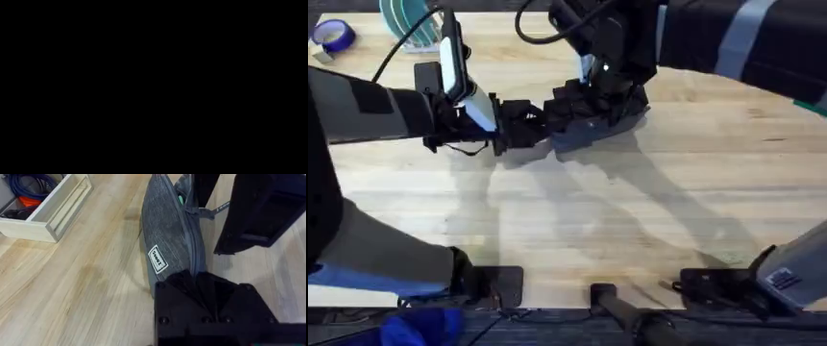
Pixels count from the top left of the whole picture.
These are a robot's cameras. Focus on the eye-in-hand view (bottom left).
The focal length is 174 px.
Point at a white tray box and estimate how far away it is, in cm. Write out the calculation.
Location: (53, 207)
Opposite edges: (16, 237), (91, 189)
Size in pixels = √((91 - 16)² + (237 - 189)²) = 89 px
Actual size ≈ 19.0 cm
Depth = focal length · actual size / size in pixels = 174 · 19.0 / 89 = 37.1 cm
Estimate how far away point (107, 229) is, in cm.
34.0
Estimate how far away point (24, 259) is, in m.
0.305
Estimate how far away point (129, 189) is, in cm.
41.6
